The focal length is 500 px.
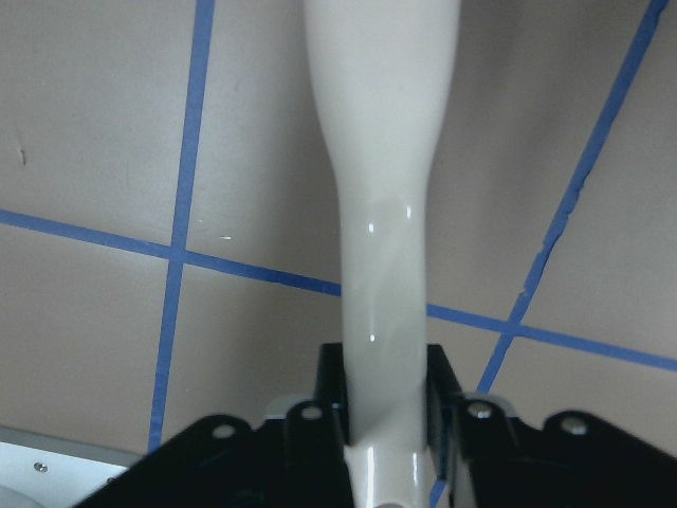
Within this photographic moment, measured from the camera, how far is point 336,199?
0.32 metres

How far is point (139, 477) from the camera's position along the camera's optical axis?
0.293ft

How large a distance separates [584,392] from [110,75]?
391 millimetres

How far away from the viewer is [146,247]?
0.33m

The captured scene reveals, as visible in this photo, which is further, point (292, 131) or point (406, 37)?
point (292, 131)

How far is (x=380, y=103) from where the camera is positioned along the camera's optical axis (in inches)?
5.14

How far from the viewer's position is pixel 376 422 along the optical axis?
0.14 meters

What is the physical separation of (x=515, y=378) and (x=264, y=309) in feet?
0.64

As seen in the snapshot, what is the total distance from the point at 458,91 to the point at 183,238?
19.9 centimetres

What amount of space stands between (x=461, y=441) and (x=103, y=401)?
1.213ft

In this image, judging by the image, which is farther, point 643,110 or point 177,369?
point 177,369

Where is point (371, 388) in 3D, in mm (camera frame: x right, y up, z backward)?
(7, -37, -135)

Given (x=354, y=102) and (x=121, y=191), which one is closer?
(x=354, y=102)

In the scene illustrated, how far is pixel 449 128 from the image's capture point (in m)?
0.30

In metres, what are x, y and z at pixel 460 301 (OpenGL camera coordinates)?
(0.079, -0.034, -0.346)

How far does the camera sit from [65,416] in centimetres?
39.6

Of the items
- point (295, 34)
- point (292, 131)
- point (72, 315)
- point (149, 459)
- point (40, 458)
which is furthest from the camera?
point (40, 458)

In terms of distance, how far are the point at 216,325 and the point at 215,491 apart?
279 millimetres

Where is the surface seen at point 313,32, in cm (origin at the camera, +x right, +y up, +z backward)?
(-0.9, 6.0, -13.5)

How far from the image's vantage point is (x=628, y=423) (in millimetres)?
386

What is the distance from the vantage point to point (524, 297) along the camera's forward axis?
13.52 inches

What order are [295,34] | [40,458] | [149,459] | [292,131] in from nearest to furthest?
[149,459] < [295,34] < [292,131] < [40,458]

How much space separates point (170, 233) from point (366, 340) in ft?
0.77
